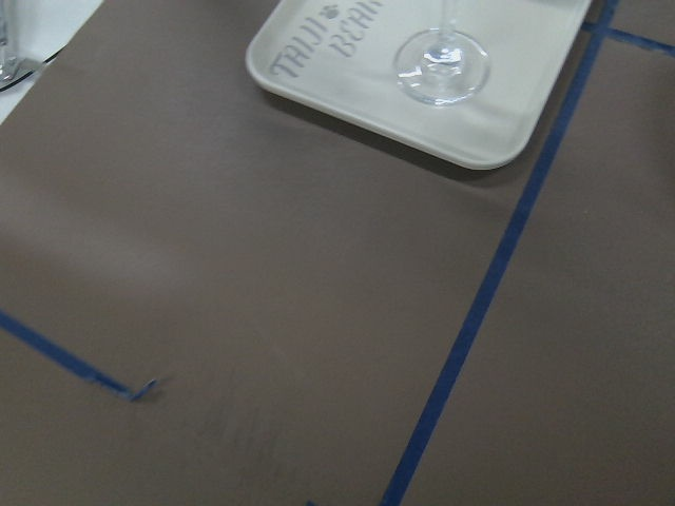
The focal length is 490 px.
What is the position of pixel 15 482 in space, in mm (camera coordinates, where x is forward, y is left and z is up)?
(301, 200, -140)

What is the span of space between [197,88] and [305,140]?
0.342 ft

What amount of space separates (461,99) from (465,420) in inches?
8.85

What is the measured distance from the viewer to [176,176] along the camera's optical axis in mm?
366

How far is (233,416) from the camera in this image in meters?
0.30

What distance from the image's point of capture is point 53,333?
33.2 centimetres

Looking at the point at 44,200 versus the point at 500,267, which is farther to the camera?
the point at 44,200

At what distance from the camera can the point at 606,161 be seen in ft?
1.10

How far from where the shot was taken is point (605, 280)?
0.31m

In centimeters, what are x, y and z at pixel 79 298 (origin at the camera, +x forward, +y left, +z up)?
(33.9, 17.9, -3.0)

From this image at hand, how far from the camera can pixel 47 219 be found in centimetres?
36.4

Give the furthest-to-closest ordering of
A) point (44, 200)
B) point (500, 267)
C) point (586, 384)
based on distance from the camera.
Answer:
1. point (44, 200)
2. point (500, 267)
3. point (586, 384)

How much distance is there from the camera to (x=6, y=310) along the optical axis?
13.45 inches

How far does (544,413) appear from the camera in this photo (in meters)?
0.28

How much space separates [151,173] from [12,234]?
11.2 centimetres

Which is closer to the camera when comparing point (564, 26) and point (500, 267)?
point (500, 267)

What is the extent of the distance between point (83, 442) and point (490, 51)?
0.39m

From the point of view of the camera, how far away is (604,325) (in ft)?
0.97

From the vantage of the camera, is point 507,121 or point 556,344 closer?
point 556,344

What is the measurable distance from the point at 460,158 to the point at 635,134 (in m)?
0.12

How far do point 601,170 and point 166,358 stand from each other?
316 mm

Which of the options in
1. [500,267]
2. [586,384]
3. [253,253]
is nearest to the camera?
[586,384]

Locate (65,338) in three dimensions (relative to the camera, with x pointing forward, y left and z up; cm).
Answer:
(33.0, 18.3, -5.6)
